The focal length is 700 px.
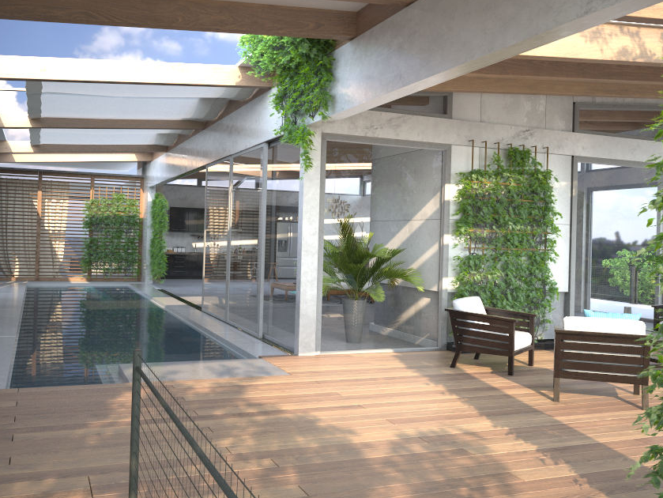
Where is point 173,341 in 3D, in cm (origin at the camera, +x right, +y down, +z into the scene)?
(-217, 127, 963)

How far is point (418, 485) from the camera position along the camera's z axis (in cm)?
401

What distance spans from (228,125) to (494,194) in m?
4.75

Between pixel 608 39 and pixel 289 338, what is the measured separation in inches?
196

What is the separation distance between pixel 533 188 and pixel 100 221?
14.2m

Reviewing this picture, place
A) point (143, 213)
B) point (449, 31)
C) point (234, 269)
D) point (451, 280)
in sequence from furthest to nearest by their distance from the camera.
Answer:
point (143, 213), point (234, 269), point (451, 280), point (449, 31)

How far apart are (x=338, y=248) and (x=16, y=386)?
3.82 m

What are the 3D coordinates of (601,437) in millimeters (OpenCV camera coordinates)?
(1960, 1366, 5140)

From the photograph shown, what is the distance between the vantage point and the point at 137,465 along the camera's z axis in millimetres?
2721

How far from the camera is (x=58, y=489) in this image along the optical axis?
3765 millimetres

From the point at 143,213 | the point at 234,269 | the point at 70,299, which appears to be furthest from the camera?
the point at 143,213

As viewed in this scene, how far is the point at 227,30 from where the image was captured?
654 centimetres

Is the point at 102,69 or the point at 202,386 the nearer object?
the point at 202,386

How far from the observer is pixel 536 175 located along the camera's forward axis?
9283 mm

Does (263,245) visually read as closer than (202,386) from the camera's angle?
No

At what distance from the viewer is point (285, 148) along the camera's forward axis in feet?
30.0

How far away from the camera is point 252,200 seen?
10.2 metres

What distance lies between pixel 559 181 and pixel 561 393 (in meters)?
3.69

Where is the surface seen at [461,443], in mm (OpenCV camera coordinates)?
(890, 1338, 4862)

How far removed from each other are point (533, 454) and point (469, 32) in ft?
9.80

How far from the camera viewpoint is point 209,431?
4955 millimetres

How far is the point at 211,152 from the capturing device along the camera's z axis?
499 inches

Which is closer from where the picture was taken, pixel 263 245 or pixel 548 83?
pixel 548 83
